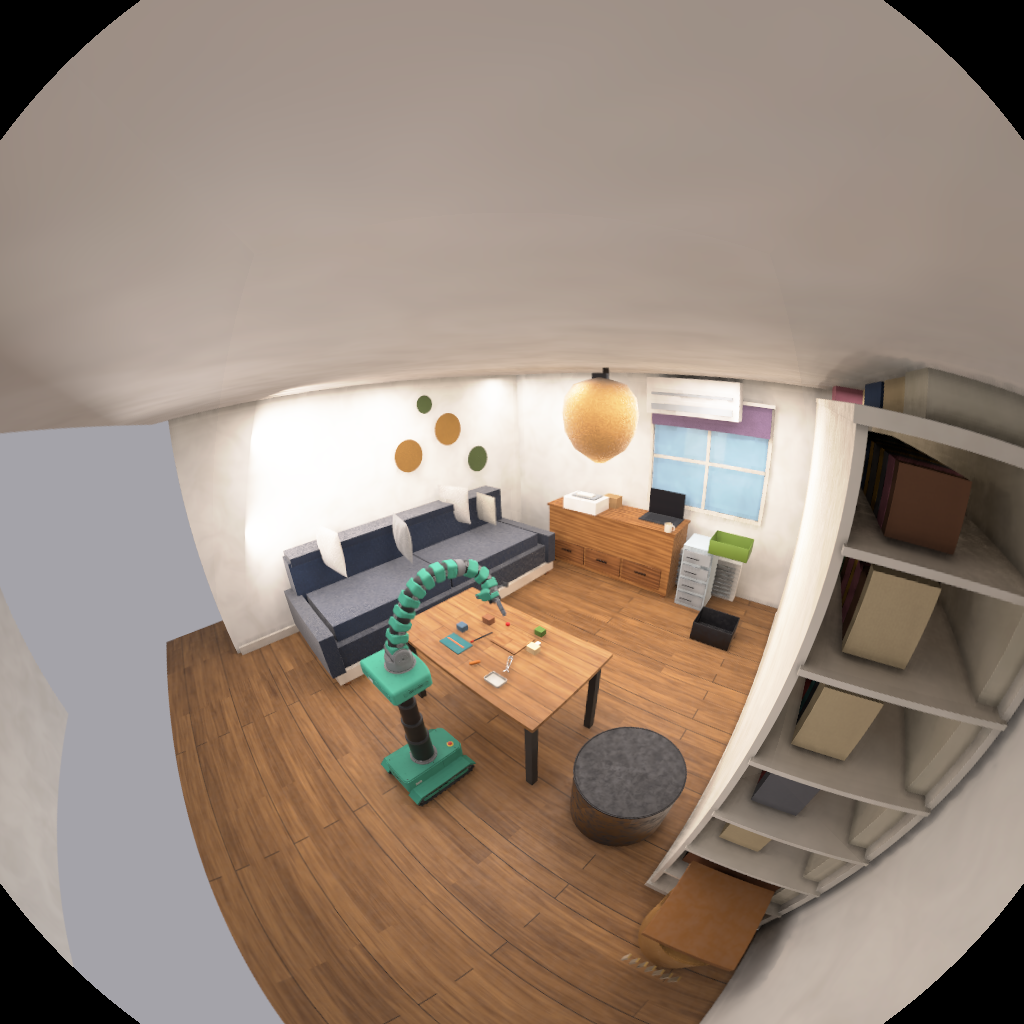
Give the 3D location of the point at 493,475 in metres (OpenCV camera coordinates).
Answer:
(-0.286, -0.563, 5.863)

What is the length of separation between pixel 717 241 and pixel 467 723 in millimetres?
3251

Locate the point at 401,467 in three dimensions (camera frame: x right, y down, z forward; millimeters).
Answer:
(-1377, -555, 4597)

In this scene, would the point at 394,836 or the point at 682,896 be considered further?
the point at 394,836

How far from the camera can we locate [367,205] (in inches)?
6.08

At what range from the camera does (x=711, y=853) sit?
3.376 ft

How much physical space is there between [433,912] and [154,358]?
2650mm

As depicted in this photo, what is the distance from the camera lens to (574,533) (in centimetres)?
508.4

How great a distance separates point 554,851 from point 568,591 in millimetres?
3235

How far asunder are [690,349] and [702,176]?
1.079 metres

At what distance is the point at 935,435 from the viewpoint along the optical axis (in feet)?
1.292

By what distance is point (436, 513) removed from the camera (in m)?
4.655

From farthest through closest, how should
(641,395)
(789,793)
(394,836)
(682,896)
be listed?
(641,395) > (394,836) > (682,896) > (789,793)

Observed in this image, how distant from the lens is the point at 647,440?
4.586 meters

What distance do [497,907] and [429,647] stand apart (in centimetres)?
185.5

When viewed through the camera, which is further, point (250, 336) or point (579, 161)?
point (250, 336)

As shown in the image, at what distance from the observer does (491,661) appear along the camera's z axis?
243.4 cm

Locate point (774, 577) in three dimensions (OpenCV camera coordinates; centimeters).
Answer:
(316.4, 79.0, 379.8)

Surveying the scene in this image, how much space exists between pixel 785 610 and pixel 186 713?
202.00 inches

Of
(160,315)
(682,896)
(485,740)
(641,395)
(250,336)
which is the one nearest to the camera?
(160,315)

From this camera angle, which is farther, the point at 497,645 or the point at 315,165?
the point at 497,645

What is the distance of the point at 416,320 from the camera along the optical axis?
54.9 cm

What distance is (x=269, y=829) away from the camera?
1.595 m
